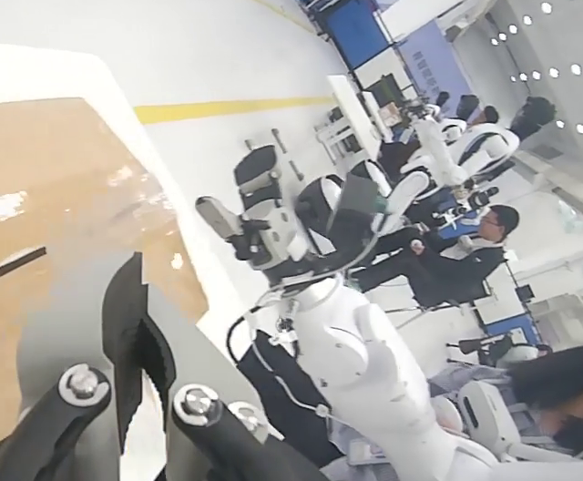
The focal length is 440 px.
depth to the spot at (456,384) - 3 feet.
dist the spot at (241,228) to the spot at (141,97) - 6 feet.
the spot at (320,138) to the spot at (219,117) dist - 6 feet.
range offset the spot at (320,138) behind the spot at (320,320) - 14 feet.
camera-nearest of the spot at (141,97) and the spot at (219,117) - The spot at (141,97).
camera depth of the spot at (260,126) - 11 feet.
